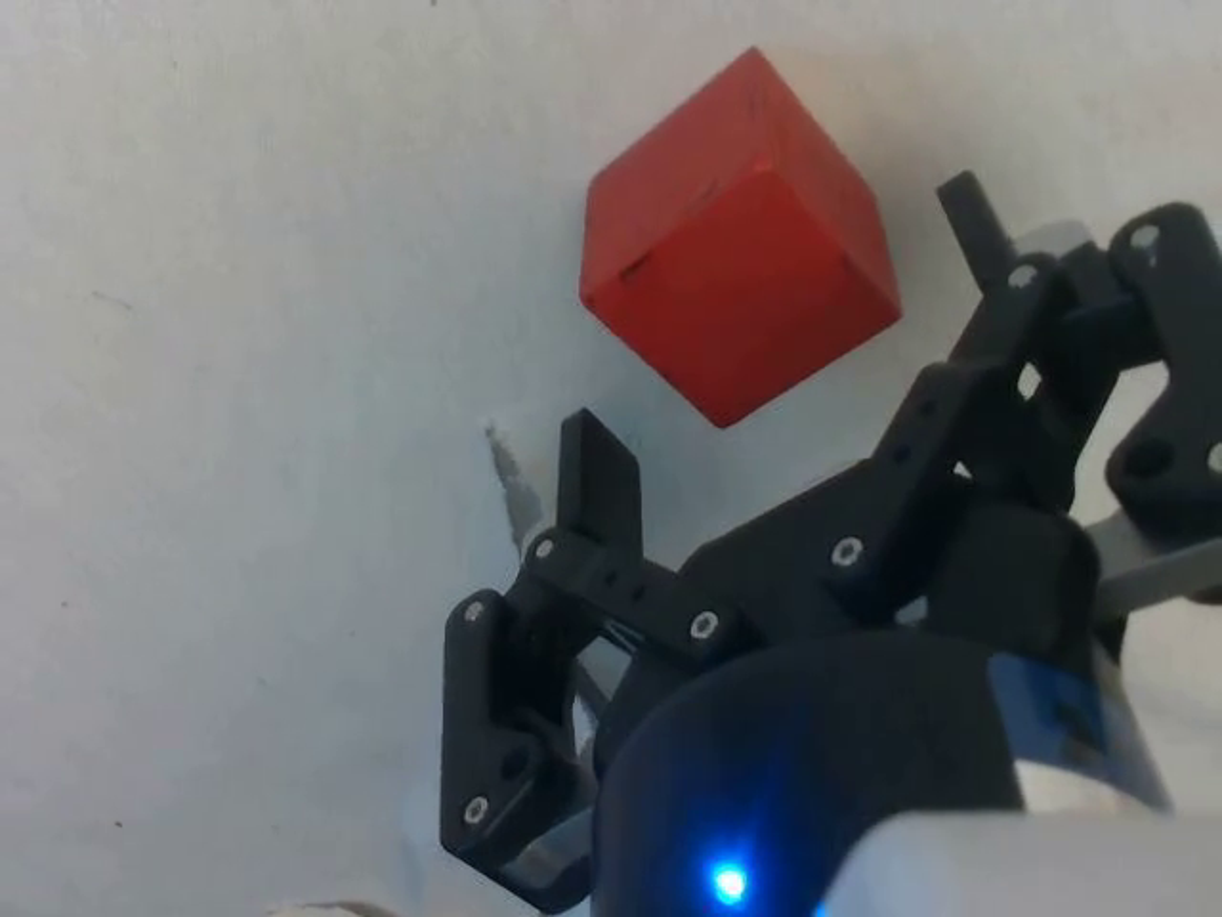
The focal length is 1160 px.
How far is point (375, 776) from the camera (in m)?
0.46
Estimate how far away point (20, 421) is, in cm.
33.4
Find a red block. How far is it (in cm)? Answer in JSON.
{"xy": [739, 234], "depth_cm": 22.8}
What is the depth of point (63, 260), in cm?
29.6
